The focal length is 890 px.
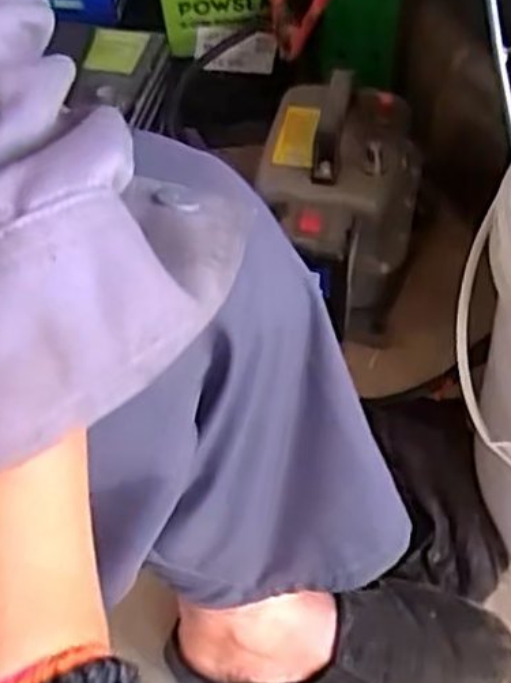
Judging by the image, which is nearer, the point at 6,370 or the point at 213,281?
the point at 6,370

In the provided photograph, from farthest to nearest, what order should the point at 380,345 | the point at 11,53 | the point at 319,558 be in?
the point at 380,345, the point at 319,558, the point at 11,53

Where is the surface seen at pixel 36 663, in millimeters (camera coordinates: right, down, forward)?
(-45, 66, 192)

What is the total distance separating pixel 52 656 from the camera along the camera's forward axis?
19.5cm

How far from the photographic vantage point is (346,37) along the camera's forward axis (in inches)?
35.94

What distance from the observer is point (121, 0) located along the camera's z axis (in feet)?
3.095

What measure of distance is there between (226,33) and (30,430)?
790 mm

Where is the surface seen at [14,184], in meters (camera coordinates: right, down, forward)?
(-0.063, -0.041, 0.228)

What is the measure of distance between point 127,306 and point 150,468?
0.092 metres

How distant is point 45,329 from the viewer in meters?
0.221

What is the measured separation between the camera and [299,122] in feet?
2.739

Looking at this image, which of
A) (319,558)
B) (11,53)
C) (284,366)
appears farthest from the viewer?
(319,558)

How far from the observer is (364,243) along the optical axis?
0.808 metres

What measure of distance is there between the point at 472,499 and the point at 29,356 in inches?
23.84

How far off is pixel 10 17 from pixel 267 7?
0.671 m

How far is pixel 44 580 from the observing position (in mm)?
206

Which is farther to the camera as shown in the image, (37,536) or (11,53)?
(11,53)

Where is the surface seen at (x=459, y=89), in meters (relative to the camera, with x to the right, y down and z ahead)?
(0.188, -0.232, 0.796)

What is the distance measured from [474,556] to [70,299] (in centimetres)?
59.9

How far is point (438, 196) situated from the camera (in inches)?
36.14

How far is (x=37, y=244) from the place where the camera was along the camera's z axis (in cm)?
22.3

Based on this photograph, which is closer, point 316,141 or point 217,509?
point 217,509

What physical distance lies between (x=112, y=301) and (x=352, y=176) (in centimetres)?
56.9
